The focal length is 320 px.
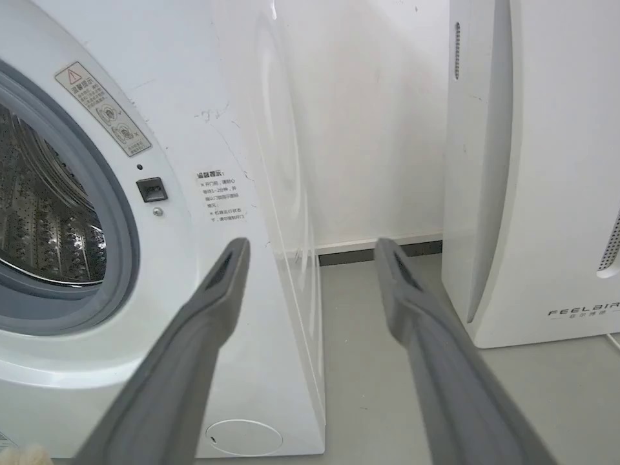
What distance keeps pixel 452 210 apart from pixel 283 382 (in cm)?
45.2

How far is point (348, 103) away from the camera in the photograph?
725 millimetres

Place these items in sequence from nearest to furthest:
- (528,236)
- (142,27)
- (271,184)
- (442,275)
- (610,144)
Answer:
(142,27) → (271,184) → (610,144) → (528,236) → (442,275)

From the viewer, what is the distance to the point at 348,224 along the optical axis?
88.9cm

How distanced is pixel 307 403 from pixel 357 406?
7.88 inches

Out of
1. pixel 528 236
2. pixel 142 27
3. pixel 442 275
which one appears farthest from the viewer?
pixel 442 275

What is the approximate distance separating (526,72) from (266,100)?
0.997ft

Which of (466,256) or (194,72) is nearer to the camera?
(194,72)

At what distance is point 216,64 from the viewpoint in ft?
0.72

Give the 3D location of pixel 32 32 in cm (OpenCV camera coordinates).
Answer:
(-20.8, -15.0, 22.4)

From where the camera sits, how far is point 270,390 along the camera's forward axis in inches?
16.02

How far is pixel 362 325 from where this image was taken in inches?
29.14

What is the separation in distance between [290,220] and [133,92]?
250 millimetres

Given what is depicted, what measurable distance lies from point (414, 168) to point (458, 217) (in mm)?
240

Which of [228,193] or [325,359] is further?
[325,359]

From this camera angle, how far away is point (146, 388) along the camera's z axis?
6.1 cm

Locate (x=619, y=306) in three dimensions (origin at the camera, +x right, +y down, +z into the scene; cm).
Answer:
(54.7, 13.1, 54.4)

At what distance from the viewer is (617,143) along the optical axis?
38.4cm

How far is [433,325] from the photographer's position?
77 mm

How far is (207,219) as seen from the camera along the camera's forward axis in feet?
0.92

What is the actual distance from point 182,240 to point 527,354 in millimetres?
661

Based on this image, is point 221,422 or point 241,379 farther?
point 221,422

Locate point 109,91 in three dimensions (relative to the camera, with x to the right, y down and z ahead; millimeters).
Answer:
(-160, -113, 246)
